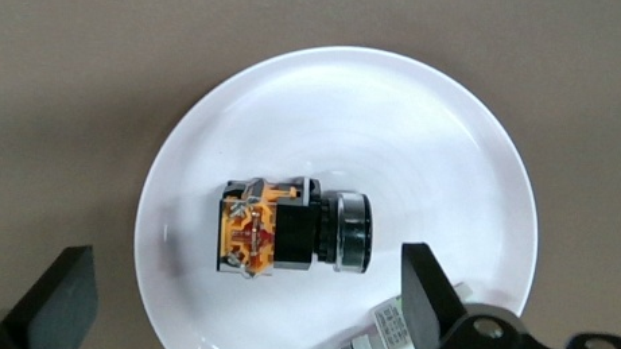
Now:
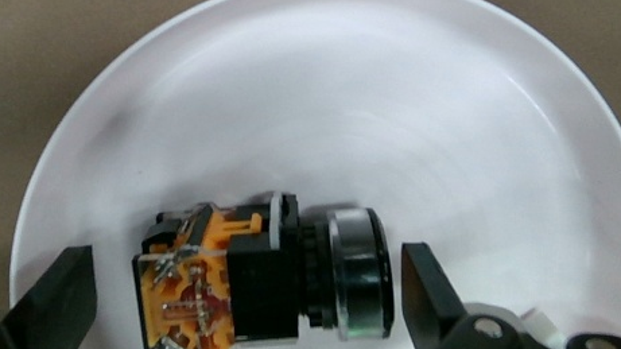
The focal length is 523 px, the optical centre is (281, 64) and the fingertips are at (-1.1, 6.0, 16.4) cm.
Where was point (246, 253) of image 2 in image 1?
[289, 205]
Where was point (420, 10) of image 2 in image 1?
[411, 76]
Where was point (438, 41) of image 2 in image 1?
[420, 97]
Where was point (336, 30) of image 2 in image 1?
[356, 81]
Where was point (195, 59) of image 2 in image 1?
[264, 88]
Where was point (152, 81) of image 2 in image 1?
[236, 98]
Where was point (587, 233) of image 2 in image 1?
[500, 232]
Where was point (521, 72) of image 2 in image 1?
[470, 124]
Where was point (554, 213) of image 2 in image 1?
[481, 218]
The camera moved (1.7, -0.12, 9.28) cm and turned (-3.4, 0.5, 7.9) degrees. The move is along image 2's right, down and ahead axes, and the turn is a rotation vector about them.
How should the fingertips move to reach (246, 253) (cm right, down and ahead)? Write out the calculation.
In image 1: (289, 205)
Lens distortion: small
With the camera's turn undone = (289, 205) rotated by (3.4, -0.5, -7.9) degrees = (301, 170)
Parallax in y = 170 - 253 = -83 px
Pixels from centre = 170 - 64 = 106 px
Depth = (focal length · move down - pixels from centre · move ahead) / parallax = (523 · (-0.12) - 106 · 9.28) / (-83) = (-62.76 - 983.68) / (-83) = -1046.44 / (-83) = 12.6 cm
Right of the camera = (x - centre x) · depth / focal length = (246 - 281) · 12.6 / 523 = -0.8 cm
Down from the camera = (y - centre y) · depth / focal length = (253 - 64) · 12.6 / 523 = 4.6 cm
From the fingertips = (right, down, depth) - fingertips = (-0.8, 4.6, 12.6) - (-1.1, 6.0, 16.4) = (0.3, -1.4, -3.8) cm
Would closing now pinch that exact spot? maybe
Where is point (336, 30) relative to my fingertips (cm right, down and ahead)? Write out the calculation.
In image 1: (356, 81)
Lens distortion: small
With the camera's turn undone = (356, 81) rotated by (3.4, -0.5, -7.9) degrees = (351, 40)
Parallax in x = 351 - 336 = 15 px
Pixels from centre = 351 - 281 = 70 px
Depth = (focal length · move right - pixels from centre · move ahead) / parallax = (523 · 1.7 - 70 · 9.28) / 15 = (889.1 - 649.6) / 15 = 239.5 / 15 = 16.0 cm
Right of the camera = (x - centre x) · depth / focal length = (336 - 281) · 16.0 / 523 = 1.7 cm
Down from the camera = (y - centre y) · depth / focal length = (30 - 64) · 16.0 / 523 = -1.0 cm
From the fingertips = (right, down, depth) - fingertips = (1.7, -1.0, 16.0) - (-1.1, 6.0, 16.4) = (2.8, -7.0, -0.4) cm
Would closing now pinch that exact spot? no
